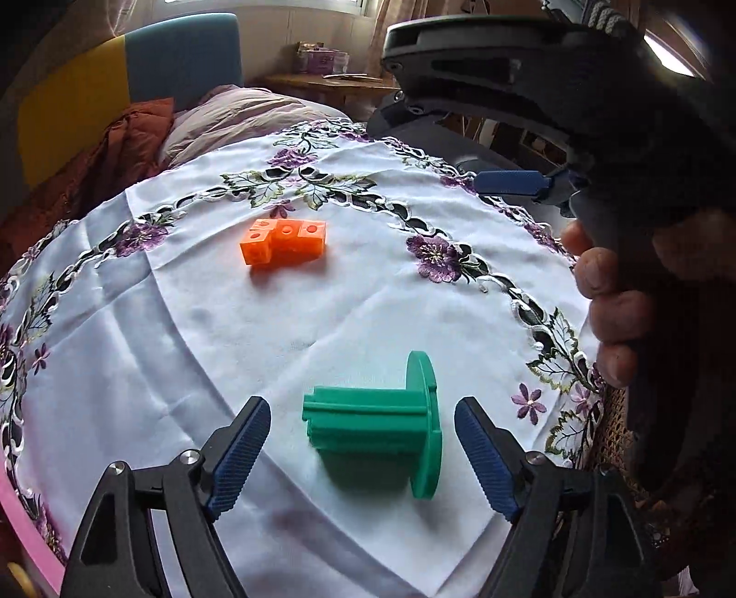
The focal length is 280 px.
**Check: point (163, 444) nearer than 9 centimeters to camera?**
no

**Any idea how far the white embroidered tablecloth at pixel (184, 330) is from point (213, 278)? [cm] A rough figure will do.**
5 centimeters

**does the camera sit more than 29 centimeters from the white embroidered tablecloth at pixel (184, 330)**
no

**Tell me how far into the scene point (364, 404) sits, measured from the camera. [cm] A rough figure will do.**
12 centimeters

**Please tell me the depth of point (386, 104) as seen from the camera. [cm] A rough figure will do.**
10 centimeters

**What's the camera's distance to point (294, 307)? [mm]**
186 millimeters

